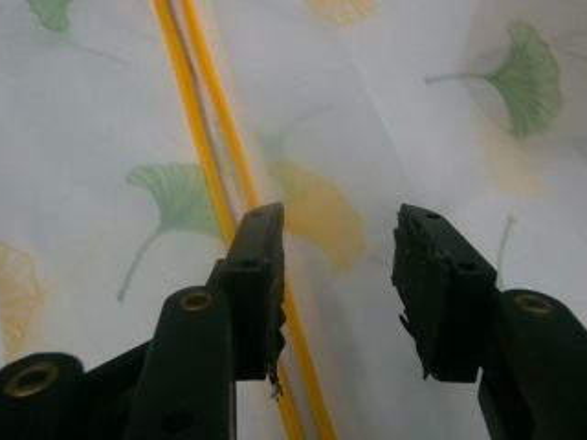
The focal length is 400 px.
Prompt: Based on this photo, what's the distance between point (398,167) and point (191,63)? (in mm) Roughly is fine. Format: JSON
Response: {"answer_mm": 112}

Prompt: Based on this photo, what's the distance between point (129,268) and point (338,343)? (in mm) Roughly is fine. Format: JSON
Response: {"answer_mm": 89}

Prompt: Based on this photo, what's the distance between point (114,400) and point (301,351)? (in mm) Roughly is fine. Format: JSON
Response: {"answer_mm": 103}

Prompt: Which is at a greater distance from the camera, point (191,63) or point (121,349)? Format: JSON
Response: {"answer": "point (191,63)"}

